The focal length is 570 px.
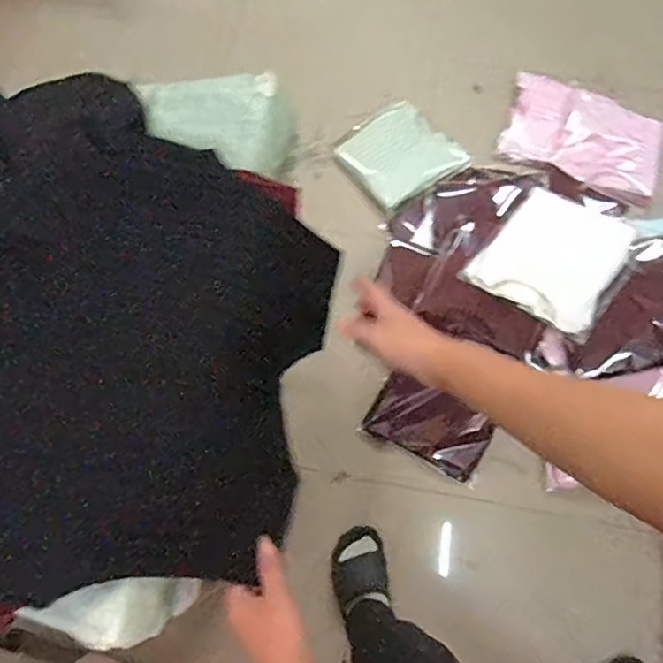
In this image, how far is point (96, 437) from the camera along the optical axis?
21.36 inches

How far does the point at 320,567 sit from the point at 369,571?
0.122 m

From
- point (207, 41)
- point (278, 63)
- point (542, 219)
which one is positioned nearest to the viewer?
point (542, 219)

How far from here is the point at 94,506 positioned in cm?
51.9

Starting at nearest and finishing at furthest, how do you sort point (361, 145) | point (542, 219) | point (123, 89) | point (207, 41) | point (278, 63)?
point (123, 89) → point (542, 219) → point (361, 145) → point (207, 41) → point (278, 63)

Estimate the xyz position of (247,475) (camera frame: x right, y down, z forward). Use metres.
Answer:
(-0.085, 0.145, 0.580)

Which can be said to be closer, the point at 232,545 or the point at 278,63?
the point at 232,545

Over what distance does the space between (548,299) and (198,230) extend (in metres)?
0.849

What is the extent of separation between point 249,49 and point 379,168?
916 millimetres

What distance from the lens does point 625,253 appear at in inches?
47.61

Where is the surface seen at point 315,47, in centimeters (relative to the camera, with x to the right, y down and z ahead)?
(-5.7, -99.6, 201.0)

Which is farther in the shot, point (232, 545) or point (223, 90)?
point (223, 90)

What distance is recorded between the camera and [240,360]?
0.607 m

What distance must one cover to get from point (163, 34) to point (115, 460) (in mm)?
1686

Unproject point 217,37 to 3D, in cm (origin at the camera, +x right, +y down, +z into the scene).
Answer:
(-37.6, -97.2, 189.6)

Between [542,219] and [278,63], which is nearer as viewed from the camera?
[542,219]

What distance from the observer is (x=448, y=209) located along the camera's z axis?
4.429 ft

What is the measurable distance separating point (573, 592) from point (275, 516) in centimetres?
89.3

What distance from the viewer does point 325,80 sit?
206.7cm

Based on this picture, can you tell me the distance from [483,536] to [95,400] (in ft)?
3.185

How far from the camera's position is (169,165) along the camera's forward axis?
2.020 feet

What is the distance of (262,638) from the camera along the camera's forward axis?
50.8cm

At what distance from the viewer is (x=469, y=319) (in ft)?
4.134
